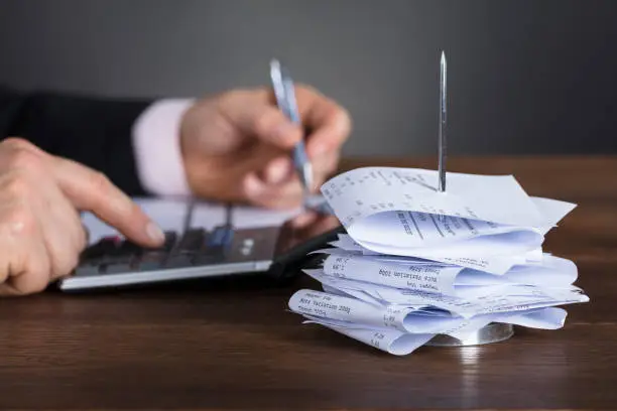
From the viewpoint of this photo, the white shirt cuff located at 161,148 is 1.16 m away.
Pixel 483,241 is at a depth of 0.66 m.
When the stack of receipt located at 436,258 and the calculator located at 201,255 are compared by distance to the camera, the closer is the stack of receipt.
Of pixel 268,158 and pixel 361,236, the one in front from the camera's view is pixel 361,236.
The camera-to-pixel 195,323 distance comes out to 0.71 m.
